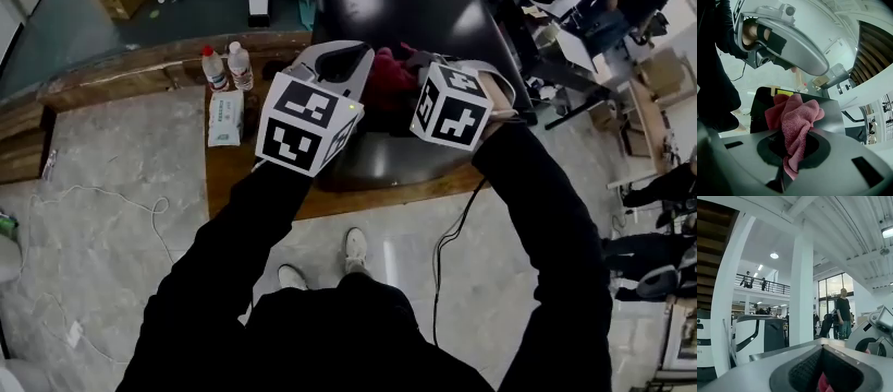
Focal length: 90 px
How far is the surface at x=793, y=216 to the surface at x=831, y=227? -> ~0.75 m
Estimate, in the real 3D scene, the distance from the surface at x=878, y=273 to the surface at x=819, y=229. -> ~2.93 m
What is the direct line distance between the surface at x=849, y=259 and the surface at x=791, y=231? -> ~1.77 m
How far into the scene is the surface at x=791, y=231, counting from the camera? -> ~1.40 m
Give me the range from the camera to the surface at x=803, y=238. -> ~1.32 m
